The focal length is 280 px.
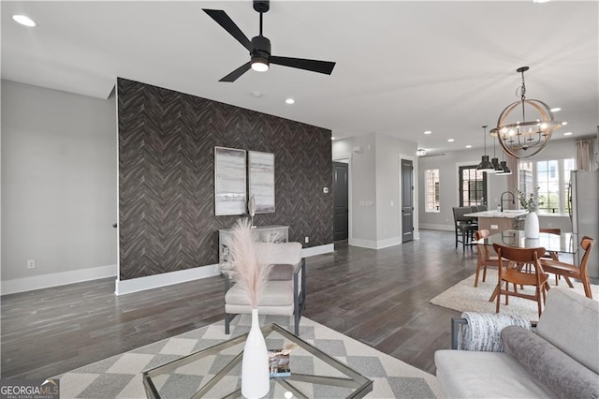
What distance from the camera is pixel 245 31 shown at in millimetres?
2785

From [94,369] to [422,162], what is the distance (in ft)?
38.3

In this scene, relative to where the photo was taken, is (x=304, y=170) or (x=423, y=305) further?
(x=304, y=170)

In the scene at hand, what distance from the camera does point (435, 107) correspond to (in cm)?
518

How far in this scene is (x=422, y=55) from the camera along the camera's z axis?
3.29 m

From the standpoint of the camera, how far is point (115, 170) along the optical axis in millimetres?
4824

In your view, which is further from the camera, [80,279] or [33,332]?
[80,279]

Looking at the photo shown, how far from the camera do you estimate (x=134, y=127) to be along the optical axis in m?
3.96

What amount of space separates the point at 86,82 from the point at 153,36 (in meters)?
1.96

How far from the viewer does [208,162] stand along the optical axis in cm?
471

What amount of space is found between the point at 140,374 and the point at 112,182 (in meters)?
3.74

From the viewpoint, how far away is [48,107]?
166 inches

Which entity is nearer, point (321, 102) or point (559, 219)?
point (321, 102)

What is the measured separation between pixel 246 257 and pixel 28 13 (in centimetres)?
308

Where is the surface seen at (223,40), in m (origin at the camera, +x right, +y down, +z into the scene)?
(-0.80, -1.66, 2.95)

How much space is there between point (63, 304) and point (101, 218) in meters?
1.60

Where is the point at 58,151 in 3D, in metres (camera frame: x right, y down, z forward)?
(-3.68, -0.74, 4.30)

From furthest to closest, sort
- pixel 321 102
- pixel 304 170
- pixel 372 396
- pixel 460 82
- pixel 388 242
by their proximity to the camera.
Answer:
pixel 388 242, pixel 304 170, pixel 321 102, pixel 460 82, pixel 372 396

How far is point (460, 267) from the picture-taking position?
5164 mm

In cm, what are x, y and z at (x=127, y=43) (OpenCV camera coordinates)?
(-182, -165, 298)

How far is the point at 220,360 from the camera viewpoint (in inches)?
75.5

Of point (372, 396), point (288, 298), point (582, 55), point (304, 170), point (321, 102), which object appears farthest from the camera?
point (304, 170)

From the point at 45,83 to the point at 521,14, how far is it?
19.1 ft
